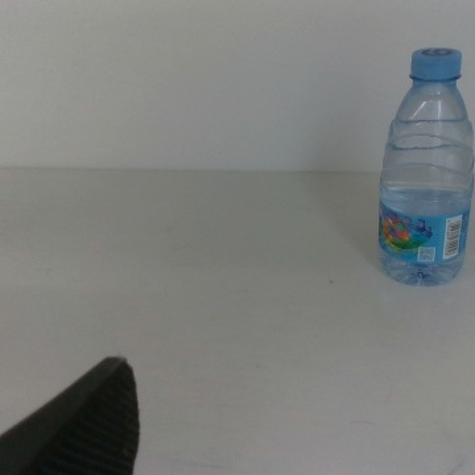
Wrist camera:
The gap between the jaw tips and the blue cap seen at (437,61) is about 0.31m.
